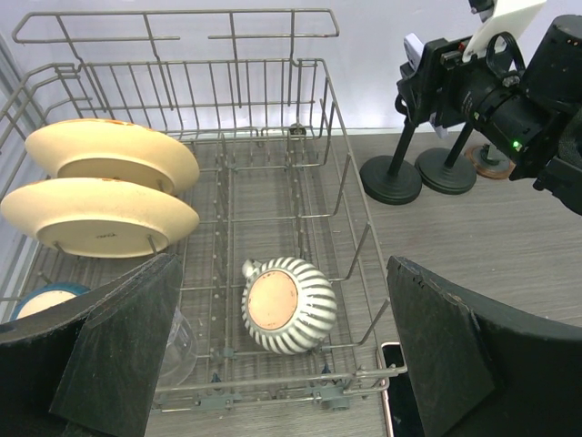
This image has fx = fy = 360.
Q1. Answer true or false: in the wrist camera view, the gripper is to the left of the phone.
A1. True.

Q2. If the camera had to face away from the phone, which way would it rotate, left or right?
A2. Left.

